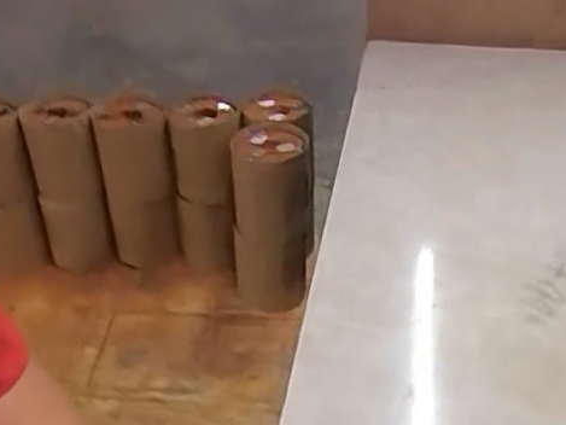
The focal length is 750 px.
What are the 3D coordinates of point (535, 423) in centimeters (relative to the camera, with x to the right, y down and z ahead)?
(15.4, 12.9, 46.0)

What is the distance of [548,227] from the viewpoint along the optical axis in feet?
2.01

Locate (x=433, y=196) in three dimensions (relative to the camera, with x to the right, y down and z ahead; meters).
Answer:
(0.130, -0.014, 0.650)

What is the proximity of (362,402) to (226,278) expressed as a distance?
1.696ft

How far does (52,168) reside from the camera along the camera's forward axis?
3.065 feet

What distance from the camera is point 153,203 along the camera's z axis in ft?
3.13

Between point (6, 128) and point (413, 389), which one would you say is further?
point (6, 128)

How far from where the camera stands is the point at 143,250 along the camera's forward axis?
984 mm

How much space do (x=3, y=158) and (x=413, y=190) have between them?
1.736 feet

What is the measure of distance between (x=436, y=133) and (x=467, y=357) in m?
0.29

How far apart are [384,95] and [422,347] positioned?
0.36 m

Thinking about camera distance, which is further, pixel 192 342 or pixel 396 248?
pixel 192 342

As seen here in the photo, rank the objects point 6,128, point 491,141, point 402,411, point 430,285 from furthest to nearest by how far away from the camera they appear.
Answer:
point 6,128 > point 491,141 > point 430,285 > point 402,411

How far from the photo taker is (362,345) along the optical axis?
0.51 m

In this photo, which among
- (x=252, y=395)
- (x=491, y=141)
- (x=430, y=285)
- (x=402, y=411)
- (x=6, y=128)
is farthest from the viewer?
(x=6, y=128)

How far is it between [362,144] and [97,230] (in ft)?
1.40

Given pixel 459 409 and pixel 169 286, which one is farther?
pixel 169 286

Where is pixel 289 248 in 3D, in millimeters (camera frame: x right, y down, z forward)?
(7, 42, 884)

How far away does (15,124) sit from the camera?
0.90 m

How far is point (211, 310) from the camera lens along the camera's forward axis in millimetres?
930

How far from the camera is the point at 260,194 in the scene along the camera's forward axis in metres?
0.84

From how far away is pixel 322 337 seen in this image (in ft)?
1.69

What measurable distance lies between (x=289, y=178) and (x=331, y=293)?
0.29 meters
